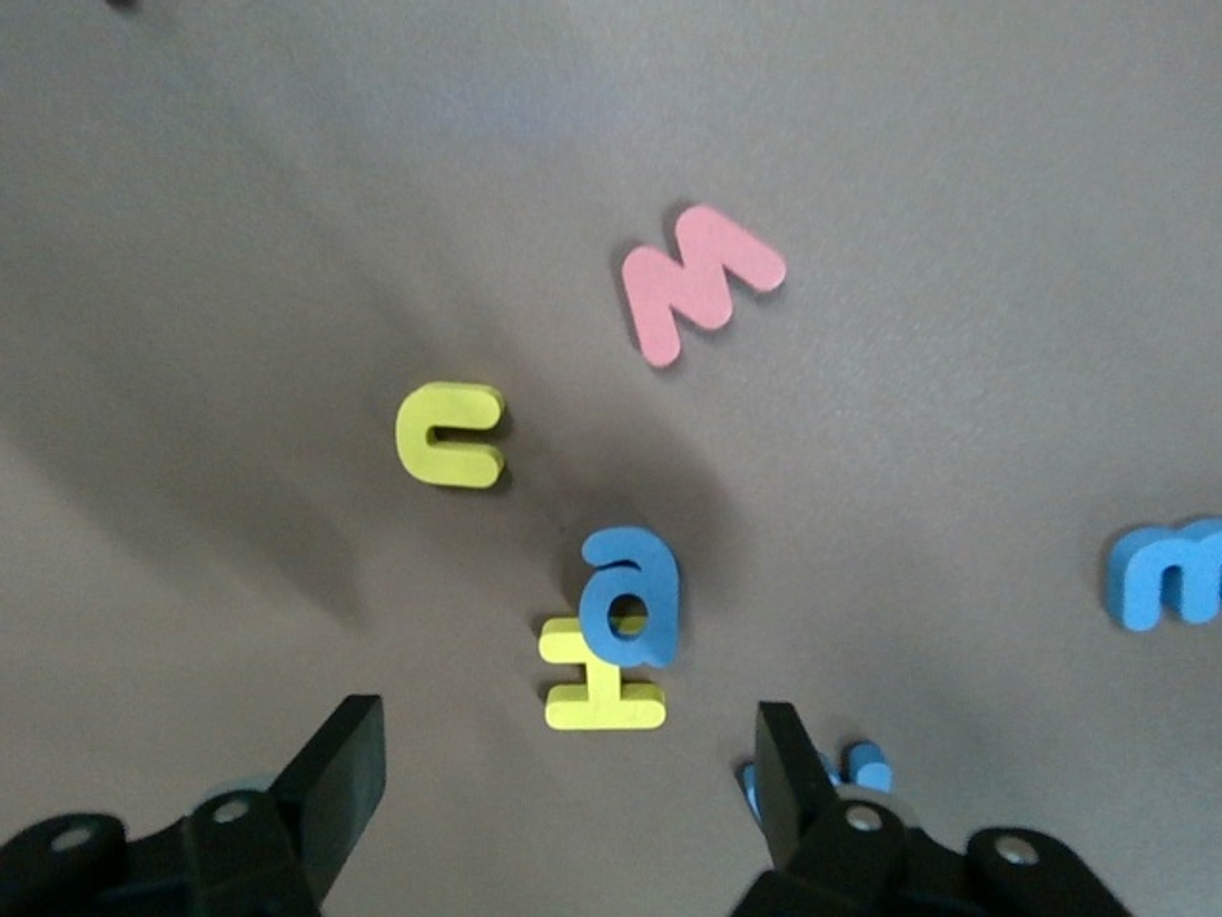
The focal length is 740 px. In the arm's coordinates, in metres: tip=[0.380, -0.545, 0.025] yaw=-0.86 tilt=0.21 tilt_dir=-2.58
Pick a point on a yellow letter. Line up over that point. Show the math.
Yellow letter: pixel (600, 681)
Spot straight below the gripper: (579, 679)
Offset right in the picture ≈ 0.005 m
Offset up in the picture ≈ 0.000 m
Picture right, in the arm's axes = (cos(yaw), sin(yaw)) = (cos(-0.86), sin(-0.86)) = (0.652, -0.758)
Picture up, in the arm's axes = (-sin(yaw), cos(yaw)) = (0.758, 0.652)
Move = offset right × picture right + offset up × picture up = 0.005 × (0.652, -0.758) + 0.000 × (0.758, 0.652) = (0.003, -0.004) m
New position = tip + move = (0.380, -0.545) + (0.003, -0.004) = (0.383, -0.549) m
Distance to move = √(0.003² + (-0.004)²) = 0.005 m
Lined up already (within 0.02 m)? 0.005 < 0.02, so yes
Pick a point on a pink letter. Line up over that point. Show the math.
Pink letter: pixel (695, 279)
Spot straight below the gripper: (579, 679)
Offset right in the picture ≈ 0.029 m
Offset up in the picture ≈ 0.099 m
Picture right, in the arm's axes = (cos(yaw), sin(yaw)) = (cos(-0.86), sin(-0.86)) = (0.652, -0.758)
Picture up, in the arm's axes = (-sin(yaw), cos(yaw)) = (0.758, 0.652)
Move = offset right × picture right + offset up × picture up = 0.029 × (0.652, -0.758) + 0.099 × (0.758, 0.652) = (0.094, 0.043) m
New position = tip + move = (0.380, -0.545) + (0.094, 0.043) = (0.474, -0.502) m
Distance to move = √(0.094² + 0.043²) = 0.103 m
Lined up already (within 0.02 m)? 0.103 ≥ 0.02, so no
